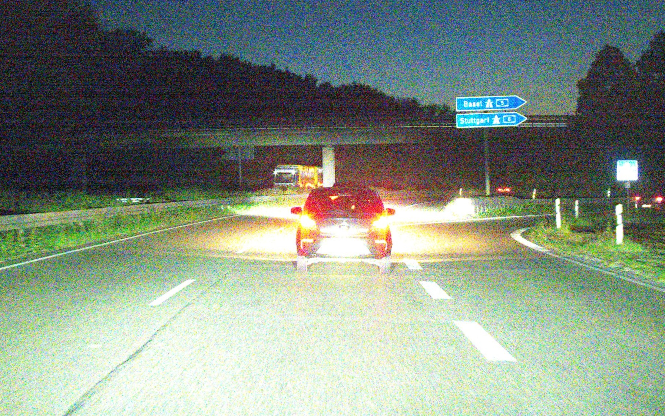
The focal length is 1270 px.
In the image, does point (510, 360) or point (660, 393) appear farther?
point (510, 360)

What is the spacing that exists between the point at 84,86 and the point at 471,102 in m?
25.0

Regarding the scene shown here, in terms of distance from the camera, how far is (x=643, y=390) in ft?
31.8

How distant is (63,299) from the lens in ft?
53.1

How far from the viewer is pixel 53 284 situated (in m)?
18.4

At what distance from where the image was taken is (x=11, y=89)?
70.1m

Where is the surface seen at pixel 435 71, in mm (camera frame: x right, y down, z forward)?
(5512, -7281, 67974)

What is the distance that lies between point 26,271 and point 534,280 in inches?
329

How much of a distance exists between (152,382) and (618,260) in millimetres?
16705

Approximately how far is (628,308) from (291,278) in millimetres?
6014

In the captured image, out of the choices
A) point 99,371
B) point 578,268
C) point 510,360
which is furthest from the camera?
point 578,268

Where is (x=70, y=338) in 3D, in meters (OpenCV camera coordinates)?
(-2.54, 1.25, 12.31)

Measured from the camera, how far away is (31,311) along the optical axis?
14755mm

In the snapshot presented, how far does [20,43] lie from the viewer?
72777 mm

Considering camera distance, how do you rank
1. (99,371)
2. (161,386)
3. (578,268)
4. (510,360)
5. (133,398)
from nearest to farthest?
(133,398), (161,386), (99,371), (510,360), (578,268)

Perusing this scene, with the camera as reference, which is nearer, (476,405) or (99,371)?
(476,405)

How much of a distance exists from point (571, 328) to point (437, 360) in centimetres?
310

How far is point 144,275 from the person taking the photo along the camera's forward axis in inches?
799

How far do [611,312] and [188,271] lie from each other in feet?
27.4

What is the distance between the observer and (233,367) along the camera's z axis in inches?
413

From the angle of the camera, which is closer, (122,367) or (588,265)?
(122,367)

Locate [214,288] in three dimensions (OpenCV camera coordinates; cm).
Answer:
(-169, 114, 1819)

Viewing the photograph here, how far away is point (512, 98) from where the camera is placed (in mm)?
67622
